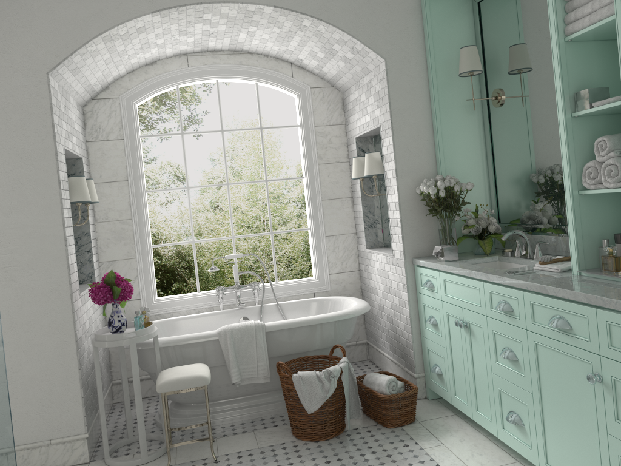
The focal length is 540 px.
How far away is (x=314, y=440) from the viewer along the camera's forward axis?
148 inches

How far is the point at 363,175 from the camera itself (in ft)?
16.3

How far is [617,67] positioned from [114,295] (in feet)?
11.3

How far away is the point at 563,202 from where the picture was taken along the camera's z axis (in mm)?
3586

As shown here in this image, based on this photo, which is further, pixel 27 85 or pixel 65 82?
pixel 65 82

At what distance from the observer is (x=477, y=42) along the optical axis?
14.4 feet

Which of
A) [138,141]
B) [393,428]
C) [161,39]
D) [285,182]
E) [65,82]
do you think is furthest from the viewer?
[285,182]

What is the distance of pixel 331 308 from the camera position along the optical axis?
503cm

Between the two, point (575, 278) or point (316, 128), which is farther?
point (316, 128)

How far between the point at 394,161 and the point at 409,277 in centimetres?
94

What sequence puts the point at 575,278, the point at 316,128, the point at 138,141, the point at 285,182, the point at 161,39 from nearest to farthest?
1. the point at 575,278
2. the point at 161,39
3. the point at 138,141
4. the point at 316,128
5. the point at 285,182

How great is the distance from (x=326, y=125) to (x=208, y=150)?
17.1 ft

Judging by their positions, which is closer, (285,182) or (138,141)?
(138,141)

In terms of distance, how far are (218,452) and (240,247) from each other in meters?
6.68

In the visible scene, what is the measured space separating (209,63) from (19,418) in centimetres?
337

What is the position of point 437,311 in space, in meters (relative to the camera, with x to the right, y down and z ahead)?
(0.95, 0.75, 4.00)

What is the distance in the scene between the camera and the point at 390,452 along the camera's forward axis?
11.5 feet

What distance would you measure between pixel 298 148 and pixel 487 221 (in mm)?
6816

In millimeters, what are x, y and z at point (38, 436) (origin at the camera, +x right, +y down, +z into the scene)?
(-1883, 1565, 3720)

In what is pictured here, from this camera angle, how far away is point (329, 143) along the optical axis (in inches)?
214

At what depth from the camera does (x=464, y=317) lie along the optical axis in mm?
3591

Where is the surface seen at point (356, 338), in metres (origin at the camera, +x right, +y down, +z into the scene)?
(0.47, 1.31, 5.49)

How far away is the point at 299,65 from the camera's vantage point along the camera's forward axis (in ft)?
17.5
